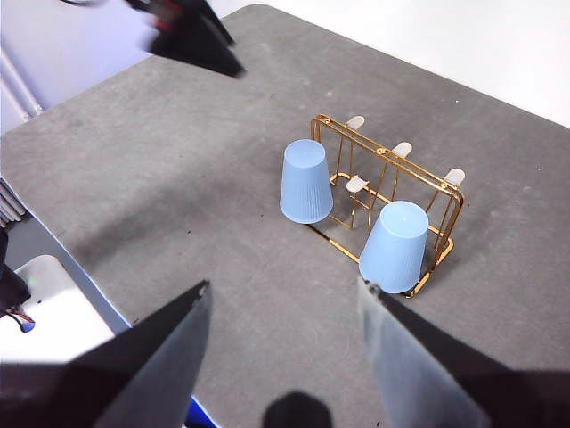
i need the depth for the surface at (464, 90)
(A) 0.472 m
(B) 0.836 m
B

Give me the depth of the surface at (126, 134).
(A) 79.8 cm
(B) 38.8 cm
A

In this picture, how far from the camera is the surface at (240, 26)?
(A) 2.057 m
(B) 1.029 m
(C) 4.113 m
B

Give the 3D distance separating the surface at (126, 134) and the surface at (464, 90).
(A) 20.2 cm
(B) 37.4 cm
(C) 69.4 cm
C

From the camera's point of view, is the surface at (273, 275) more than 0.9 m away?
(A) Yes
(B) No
B

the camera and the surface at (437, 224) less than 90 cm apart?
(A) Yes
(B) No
A

